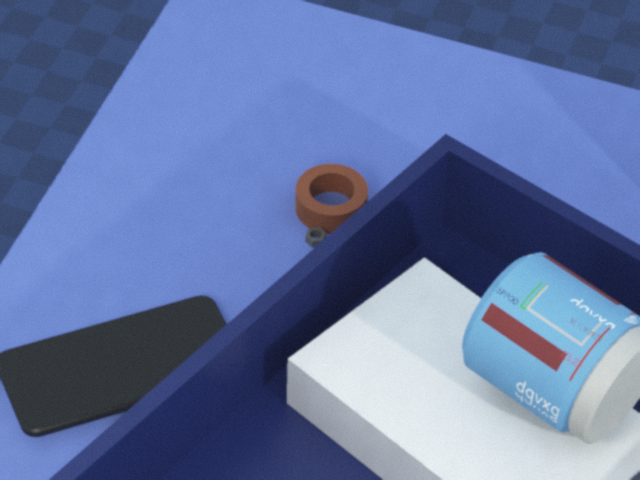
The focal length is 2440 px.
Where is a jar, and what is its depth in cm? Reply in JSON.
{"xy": [556, 347], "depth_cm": 147.2}
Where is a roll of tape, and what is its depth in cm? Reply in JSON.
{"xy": [324, 183], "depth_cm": 172.8}
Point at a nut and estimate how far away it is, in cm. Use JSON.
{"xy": [314, 233], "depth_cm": 170.2}
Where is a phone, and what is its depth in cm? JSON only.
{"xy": [103, 364], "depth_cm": 160.9}
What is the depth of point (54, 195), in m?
1.726
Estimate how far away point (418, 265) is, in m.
1.622
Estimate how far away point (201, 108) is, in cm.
179.1
